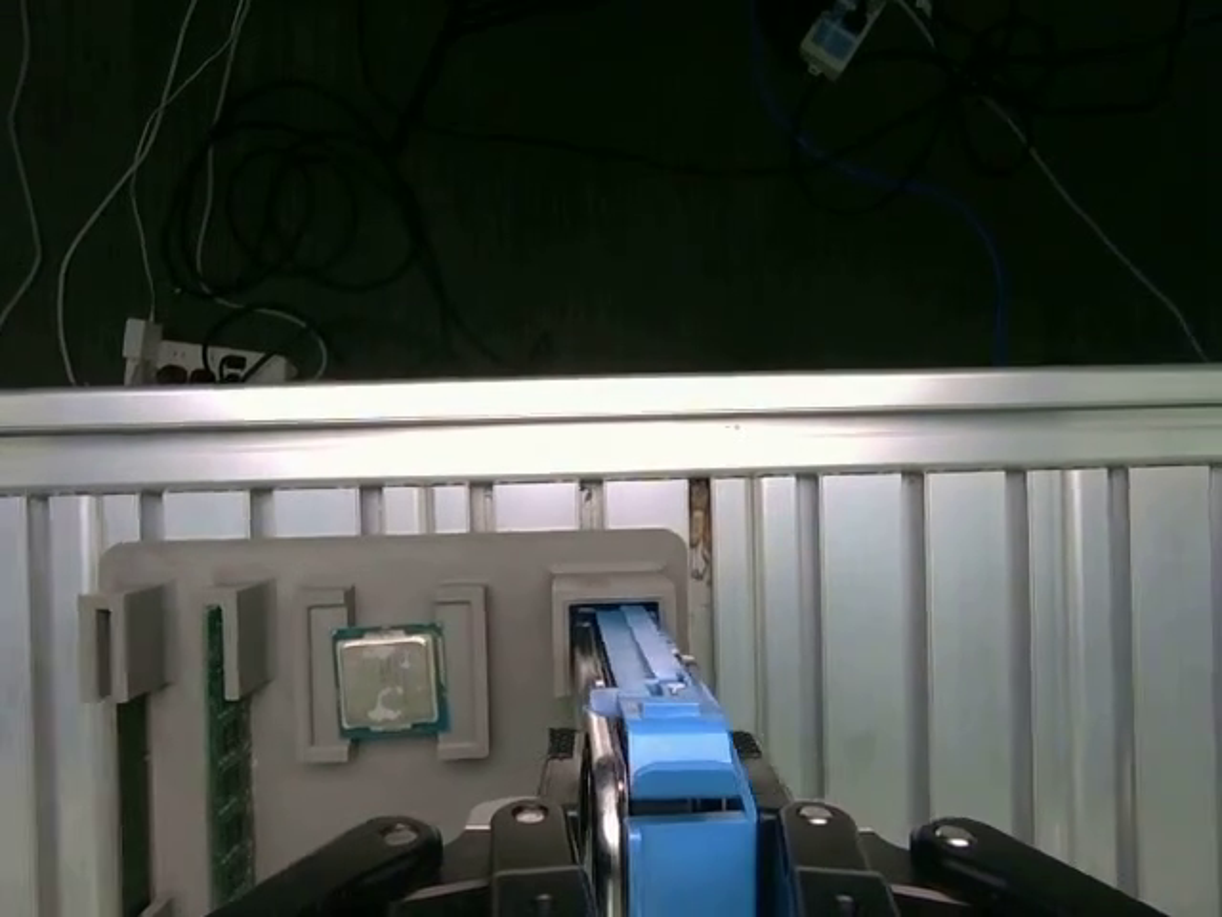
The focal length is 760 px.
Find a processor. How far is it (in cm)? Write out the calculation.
Position in the image: (392, 681)
Endpoints: (336, 685), (443, 677)
Span in pixels = √((443 − 336)² + (685 − 677)²) = 107 px
Physical span ≈ 3.6 cm
Depth = focal length × physical span / span in pixels = 760 × 3.6 / 107 = 25.6 cm
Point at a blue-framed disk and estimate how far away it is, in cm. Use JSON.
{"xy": [634, 660], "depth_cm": 17.9}
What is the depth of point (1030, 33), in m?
1.11
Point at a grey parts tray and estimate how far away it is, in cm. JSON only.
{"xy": [270, 575], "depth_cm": 26.2}
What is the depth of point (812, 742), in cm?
27.8
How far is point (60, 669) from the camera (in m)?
0.27
